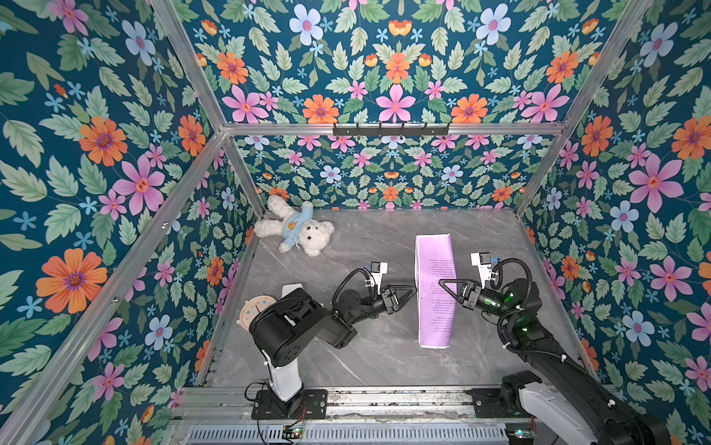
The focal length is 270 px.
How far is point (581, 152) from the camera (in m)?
0.900
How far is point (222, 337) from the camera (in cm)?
89.4
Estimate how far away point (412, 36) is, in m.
0.743
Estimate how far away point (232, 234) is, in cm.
106.2
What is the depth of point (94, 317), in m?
0.510
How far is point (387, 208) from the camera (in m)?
1.257
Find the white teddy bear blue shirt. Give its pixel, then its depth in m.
(296, 227), 1.053 m
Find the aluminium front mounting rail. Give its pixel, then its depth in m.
(204, 407), 0.763 m
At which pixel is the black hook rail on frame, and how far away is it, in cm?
(403, 131), 92.6 cm
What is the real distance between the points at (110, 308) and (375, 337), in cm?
64.9
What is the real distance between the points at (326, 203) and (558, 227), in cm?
94.0
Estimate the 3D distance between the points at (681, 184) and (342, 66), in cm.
89.2
